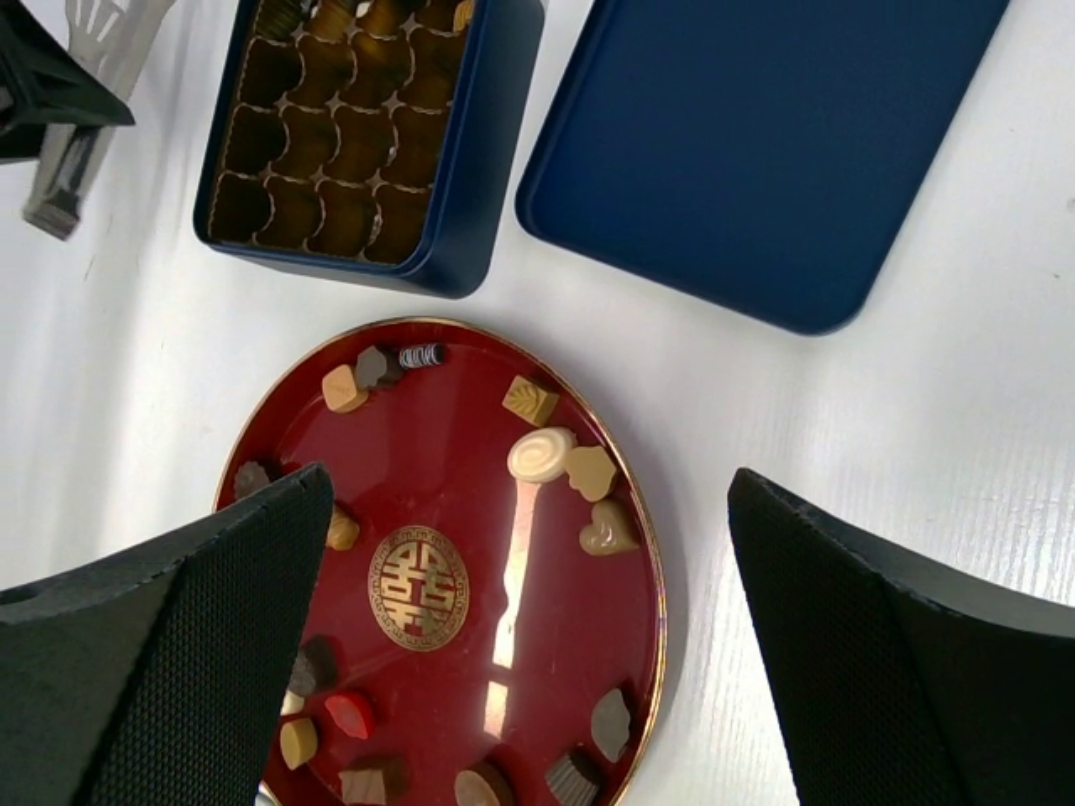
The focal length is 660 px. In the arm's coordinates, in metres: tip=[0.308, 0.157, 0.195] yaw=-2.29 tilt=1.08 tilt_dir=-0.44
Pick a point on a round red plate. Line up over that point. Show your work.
Round red plate: at (561, 625)
Spot straight below the gripper: (710, 487)
Gap right in the picture ≈ -0.076 m
Gap up in the picture ≈ -0.070 m
Picture right, in the arm's axes = (cos(yaw), sin(yaw)) = (cos(-2.29), sin(-2.29)) = (-0.659, -0.752)
Picture up, in the arm's axes = (-sin(yaw), cos(yaw)) = (0.752, -0.659)
Move = gap right · picture right + gap up · picture up = -0.076 · (-0.659, -0.752) + (-0.070) · (0.752, -0.659) = (-0.003, 0.103) m
New position = tip + move = (0.308, 0.157) + (-0.003, 0.103) = (0.305, 0.260) m
Distance to move = √((-0.003)² + 0.103²) = 0.103 m
Lined up before moving (within 0.02 m)? 0.103 ≥ 0.02, so no
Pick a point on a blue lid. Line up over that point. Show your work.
Blue lid: at (733, 151)
Spot straight below the gripper: (710, 487)
Gap right in the picture ≈ 0.018 m
Gap up in the picture ≈ 0.162 m
Picture right, in the arm's axes = (cos(yaw), sin(yaw)) = (cos(-2.29), sin(-2.29)) = (-0.659, -0.752)
Picture up, in the arm's axes = (-sin(yaw), cos(yaw)) = (0.752, -0.659)
Move = gap right · picture right + gap up · picture up = 0.018 · (-0.659, -0.752) + 0.162 · (0.752, -0.659) = (0.110, -0.120) m
New position = tip + move = (0.308, 0.157) + (0.110, -0.120) = (0.418, 0.037) m
Distance to move = √(0.110² + (-0.120)²) = 0.163 m
Lined up before moving (within 0.02 m)? 0.163 ≥ 0.02, so no
